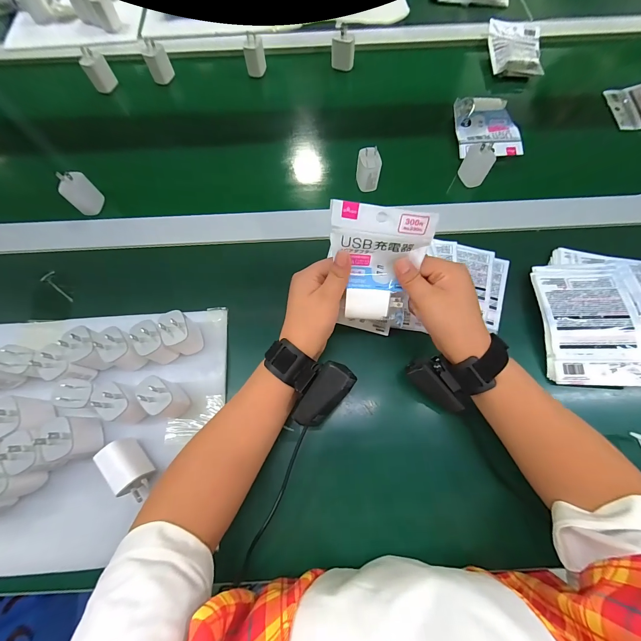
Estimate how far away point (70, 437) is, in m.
0.30
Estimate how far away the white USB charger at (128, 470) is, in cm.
30.8
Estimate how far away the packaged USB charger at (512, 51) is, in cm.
57.2
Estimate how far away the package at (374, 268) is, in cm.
30.4
